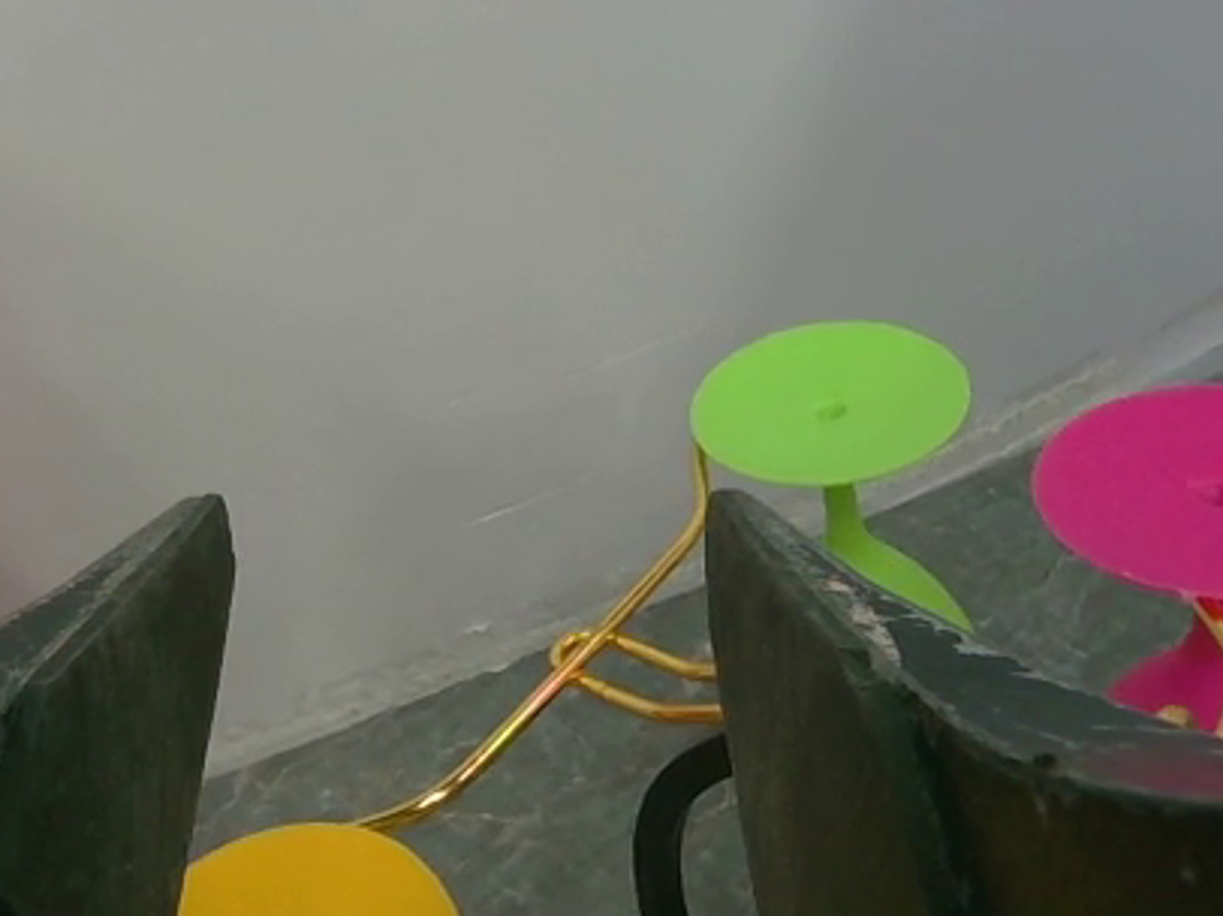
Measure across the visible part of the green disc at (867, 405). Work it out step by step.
Actual size: about 7.4 cm
Edges: (694, 405), (968, 405)
Apparent size = 968 - 694 = 274 px
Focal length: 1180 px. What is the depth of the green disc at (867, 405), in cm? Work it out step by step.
Distance from the camera = focal length * actual size / apparent size = 1180 * 7.4 / 274 = 31.9 cm
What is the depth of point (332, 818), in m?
0.57
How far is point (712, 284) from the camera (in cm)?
56.7
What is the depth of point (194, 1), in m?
0.44
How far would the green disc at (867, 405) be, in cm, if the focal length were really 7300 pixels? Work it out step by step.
Distance from the camera = focal length * actual size / apparent size = 7300 * 7.4 / 274 = 197.2 cm
